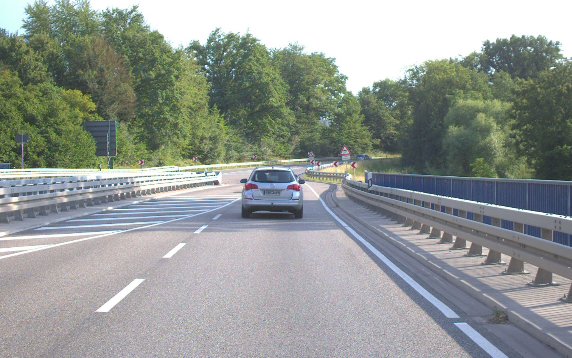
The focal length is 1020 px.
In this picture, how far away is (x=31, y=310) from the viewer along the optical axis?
10579 mm

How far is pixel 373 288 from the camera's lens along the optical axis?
13.0m

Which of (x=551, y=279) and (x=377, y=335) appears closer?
(x=377, y=335)

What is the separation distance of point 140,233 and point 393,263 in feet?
26.2

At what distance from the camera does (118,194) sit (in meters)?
36.5

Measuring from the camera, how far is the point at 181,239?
67.5 ft

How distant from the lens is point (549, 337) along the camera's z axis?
28.5ft

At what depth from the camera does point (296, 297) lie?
11.8m

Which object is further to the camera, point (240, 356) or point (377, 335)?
point (377, 335)

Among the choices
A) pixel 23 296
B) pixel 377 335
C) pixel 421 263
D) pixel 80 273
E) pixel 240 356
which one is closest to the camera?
pixel 240 356

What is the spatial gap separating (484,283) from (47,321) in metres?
5.46

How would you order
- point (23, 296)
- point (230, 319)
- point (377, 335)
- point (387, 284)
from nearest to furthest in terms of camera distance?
point (377, 335)
point (230, 319)
point (23, 296)
point (387, 284)

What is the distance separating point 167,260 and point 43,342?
7.55 m

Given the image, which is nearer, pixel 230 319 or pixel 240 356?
pixel 240 356

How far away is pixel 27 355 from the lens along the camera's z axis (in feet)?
26.3

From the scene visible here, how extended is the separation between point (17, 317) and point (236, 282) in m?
3.91

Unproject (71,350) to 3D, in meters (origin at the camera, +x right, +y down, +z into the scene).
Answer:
(-1.75, 1.42, 8.38)

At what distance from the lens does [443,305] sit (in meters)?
11.2

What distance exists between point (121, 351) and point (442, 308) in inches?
160

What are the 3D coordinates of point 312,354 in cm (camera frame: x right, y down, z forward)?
(23, 144, 827)

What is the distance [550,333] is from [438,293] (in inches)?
137

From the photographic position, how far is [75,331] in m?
9.20

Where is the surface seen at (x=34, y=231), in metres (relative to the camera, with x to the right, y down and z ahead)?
(-5.48, 1.22, 22.36)
